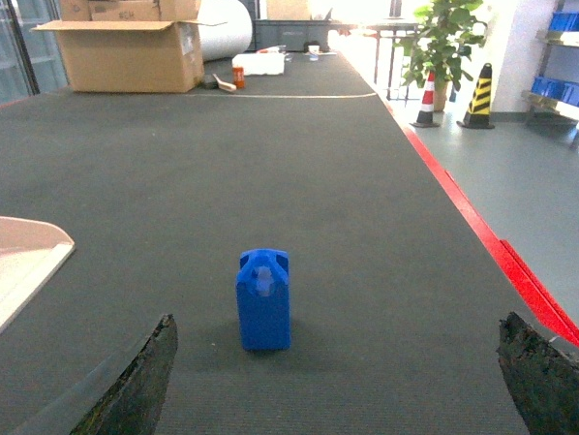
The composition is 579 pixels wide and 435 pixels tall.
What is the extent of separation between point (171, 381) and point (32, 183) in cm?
59.0

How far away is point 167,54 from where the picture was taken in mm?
1422

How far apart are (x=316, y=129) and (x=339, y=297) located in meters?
0.691

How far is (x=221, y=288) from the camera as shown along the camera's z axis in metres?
0.451

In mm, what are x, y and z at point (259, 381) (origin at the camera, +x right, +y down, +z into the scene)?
(-26, 142, 334)

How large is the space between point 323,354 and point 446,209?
0.382 m

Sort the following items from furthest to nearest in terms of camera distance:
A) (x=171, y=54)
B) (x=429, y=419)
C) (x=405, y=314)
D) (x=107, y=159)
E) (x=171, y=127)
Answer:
(x=171, y=54) > (x=171, y=127) > (x=107, y=159) > (x=405, y=314) > (x=429, y=419)

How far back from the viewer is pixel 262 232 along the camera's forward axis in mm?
568

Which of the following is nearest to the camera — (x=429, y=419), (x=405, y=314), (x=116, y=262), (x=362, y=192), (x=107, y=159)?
(x=429, y=419)

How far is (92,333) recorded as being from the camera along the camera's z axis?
0.390 meters

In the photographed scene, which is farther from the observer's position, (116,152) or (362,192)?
(116,152)

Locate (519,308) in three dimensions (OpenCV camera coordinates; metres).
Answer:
(0.238, 0.094, 0.393)

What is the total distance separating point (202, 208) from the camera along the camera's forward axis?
0.640m

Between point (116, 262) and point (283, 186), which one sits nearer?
point (116, 262)

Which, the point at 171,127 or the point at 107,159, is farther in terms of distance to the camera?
the point at 171,127

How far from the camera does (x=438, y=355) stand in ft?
1.169

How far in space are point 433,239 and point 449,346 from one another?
0.207m

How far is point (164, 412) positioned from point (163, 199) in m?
0.425

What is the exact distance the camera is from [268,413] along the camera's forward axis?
1.011 ft

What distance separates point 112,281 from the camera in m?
0.468

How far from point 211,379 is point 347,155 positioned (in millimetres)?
633

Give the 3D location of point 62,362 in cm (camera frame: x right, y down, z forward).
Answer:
(-20.9, 13.4, 35.8)

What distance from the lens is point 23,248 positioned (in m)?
0.518
